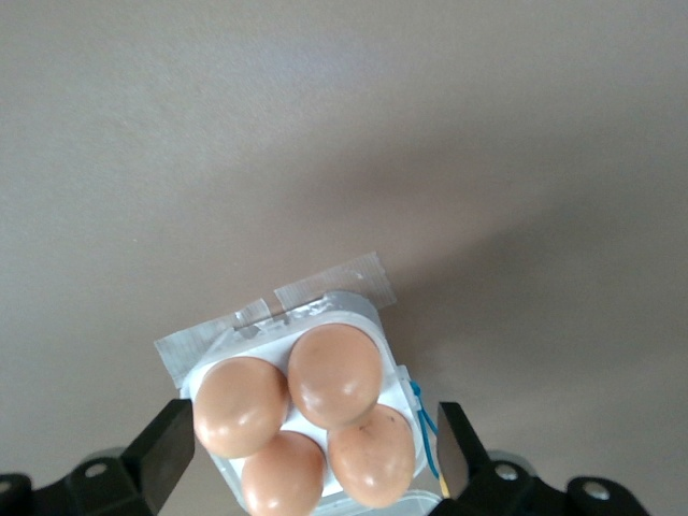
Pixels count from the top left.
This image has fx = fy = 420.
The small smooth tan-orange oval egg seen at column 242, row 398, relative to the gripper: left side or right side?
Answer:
left
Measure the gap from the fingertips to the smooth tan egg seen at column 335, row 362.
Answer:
2.0cm
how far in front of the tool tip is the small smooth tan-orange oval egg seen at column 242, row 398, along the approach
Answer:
1.5cm
